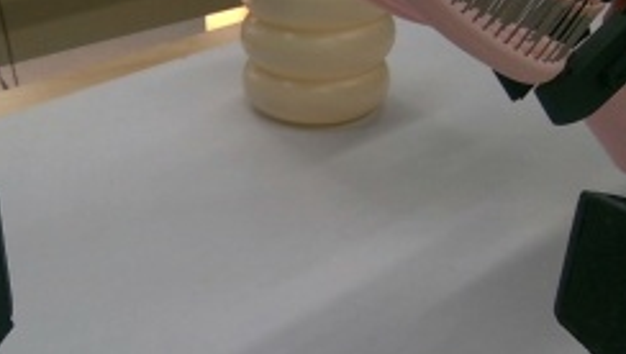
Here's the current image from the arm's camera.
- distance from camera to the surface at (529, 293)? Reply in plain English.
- The surface at (529, 293) is at a depth of 10.3 in.
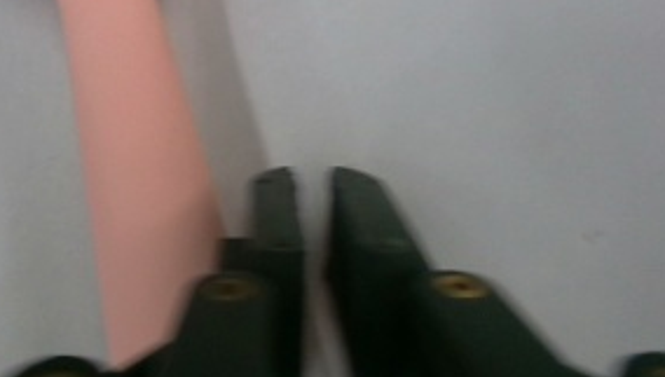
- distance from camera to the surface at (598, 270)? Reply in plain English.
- The surface at (598, 270) is at a depth of 4.8 in.
